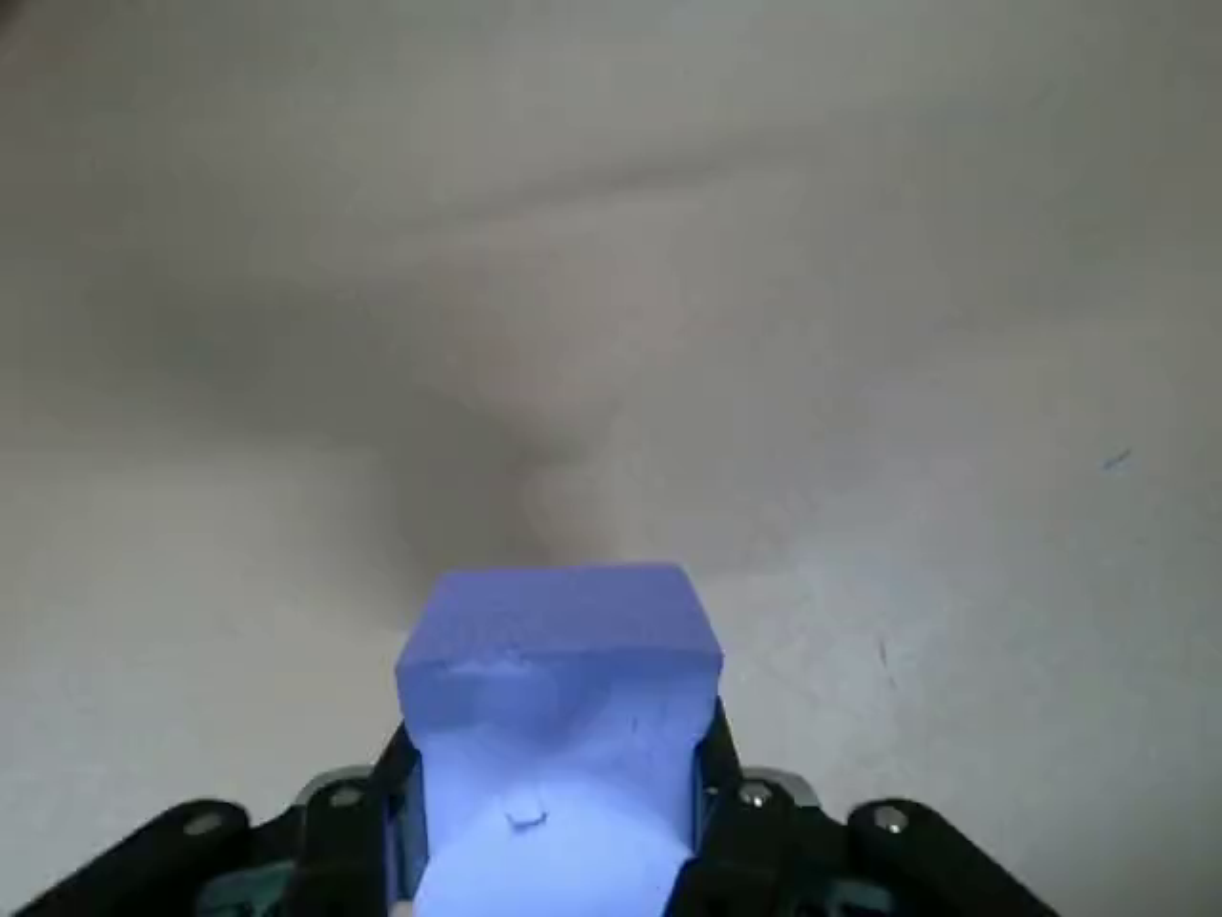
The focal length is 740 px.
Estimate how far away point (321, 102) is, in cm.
21.3
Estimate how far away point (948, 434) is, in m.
0.242
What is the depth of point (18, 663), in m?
0.227
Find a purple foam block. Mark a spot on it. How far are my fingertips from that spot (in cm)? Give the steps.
Where the fingertips would meet: pixel (572, 721), depth ≈ 15.6 cm
Purple foam block: pixel (558, 688), depth ≈ 12.8 cm
Forward = object depth - fingertip depth = 12.8 - 15.6 = -2.8 cm
Right of the fingertips ≈ -0.1 cm
Down from the fingertips ≈ -1.5 cm
Distance = √(forward² + right² + down²) = √((-2.8)² + (-0.1)² + (-1.5)²) = 3.2 cm
